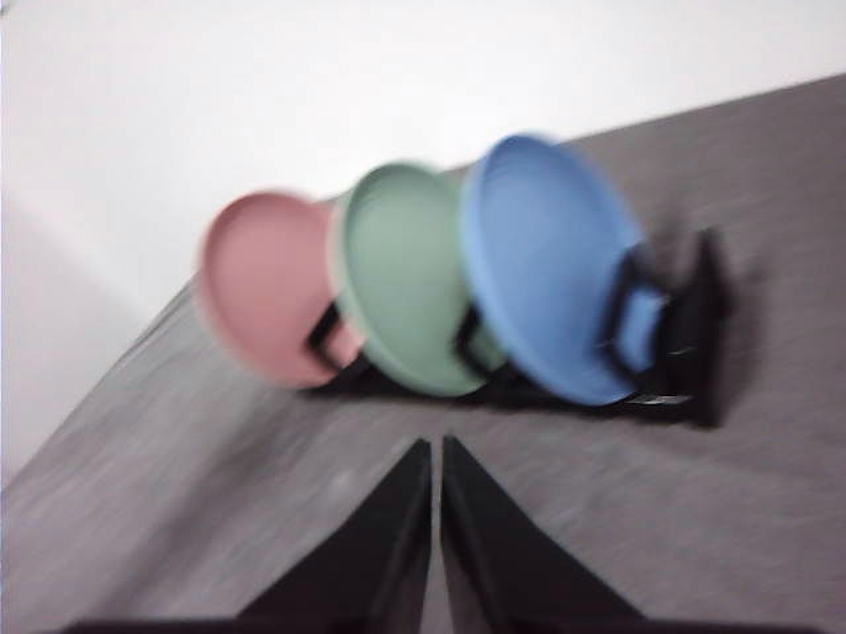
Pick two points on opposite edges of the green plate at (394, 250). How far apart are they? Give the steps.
Physical size ≈ 18.0 cm
Edge pixels: (387, 166), (415, 388)
Size in pixels = √((415 − 387)² + (388 − 166)²) = 224 px
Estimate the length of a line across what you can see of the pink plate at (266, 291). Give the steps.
Physical size ≈ 18.2 cm
Edge pixels: (262, 193), (268, 378)
Size in pixels = √((268 − 262)² + (378 − 193)²) = 185 px
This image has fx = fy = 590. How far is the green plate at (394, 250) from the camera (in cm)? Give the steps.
Distance from the camera = focal length × physical size ÷ size in pixels = 590 × 18.0 ÷ 224 = 47.4 cm
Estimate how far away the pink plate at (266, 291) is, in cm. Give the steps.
Distance from the camera = focal length × physical size ÷ size in pixels = 590 × 18.2 ÷ 185 = 58.0 cm
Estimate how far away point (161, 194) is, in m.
1.22
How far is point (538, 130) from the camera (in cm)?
79.3
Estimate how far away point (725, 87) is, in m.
0.67
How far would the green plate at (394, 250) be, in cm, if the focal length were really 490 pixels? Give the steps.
Distance from the camera = focal length × physical size ÷ size in pixels = 490 × 18.0 ÷ 224 = 39.4 cm
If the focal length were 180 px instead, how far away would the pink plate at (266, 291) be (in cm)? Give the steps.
Distance from the camera = focal length × physical size ÷ size in pixels = 180 × 18.2 ÷ 185 = 17.7 cm
